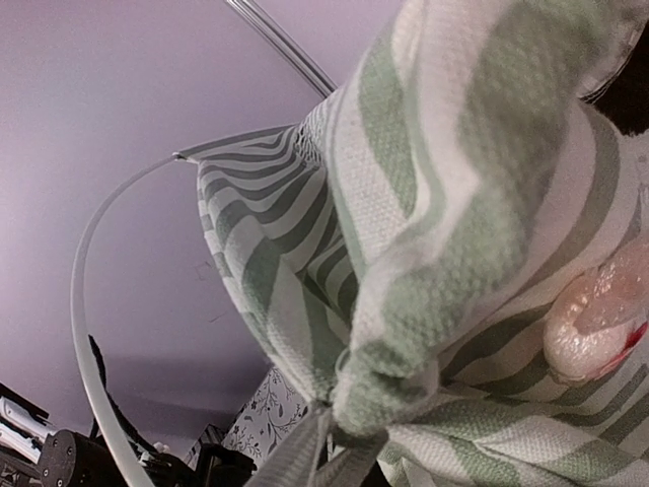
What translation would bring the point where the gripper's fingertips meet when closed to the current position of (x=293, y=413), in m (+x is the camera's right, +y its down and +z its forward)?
(-0.055, 0.226, 0.422)

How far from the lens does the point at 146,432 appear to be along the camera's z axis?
56.9 centimetres

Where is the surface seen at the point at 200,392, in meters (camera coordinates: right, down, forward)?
(-0.256, 0.305, 0.627)

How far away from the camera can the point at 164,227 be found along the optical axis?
22.59 inches

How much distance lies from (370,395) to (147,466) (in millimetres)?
151

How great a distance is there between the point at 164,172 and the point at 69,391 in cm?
45.5

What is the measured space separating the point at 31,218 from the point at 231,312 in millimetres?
421

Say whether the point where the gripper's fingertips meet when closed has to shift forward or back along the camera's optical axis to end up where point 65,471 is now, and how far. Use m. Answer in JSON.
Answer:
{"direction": "forward", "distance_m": 0.064}

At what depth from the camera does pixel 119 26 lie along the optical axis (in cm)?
47.4

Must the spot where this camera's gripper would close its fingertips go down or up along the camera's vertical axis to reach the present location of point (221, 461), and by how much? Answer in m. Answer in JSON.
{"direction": "down", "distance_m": 0.116}

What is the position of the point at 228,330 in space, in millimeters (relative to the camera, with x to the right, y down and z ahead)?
(-194, 175, 654)

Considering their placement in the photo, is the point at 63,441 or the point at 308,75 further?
the point at 308,75

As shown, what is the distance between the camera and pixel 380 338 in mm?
71

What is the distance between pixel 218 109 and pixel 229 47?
0.136m

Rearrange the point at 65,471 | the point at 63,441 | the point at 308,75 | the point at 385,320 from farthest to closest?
the point at 308,75 > the point at 63,441 > the point at 65,471 > the point at 385,320

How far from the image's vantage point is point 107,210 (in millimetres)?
514

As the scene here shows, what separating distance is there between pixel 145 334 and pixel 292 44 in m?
0.641

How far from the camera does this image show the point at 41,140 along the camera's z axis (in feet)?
1.419

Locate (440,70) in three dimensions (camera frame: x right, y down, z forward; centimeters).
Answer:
(2.4, -3.6, 6.5)

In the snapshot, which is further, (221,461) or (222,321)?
(222,321)

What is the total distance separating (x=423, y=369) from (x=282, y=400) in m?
0.552

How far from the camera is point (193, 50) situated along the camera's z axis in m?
0.559

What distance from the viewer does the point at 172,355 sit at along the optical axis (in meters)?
0.595

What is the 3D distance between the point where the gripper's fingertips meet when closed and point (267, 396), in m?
0.556

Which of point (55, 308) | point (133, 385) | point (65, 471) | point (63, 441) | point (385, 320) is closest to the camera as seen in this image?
point (385, 320)

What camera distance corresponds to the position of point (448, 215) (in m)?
0.069

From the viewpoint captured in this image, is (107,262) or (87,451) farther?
(107,262)
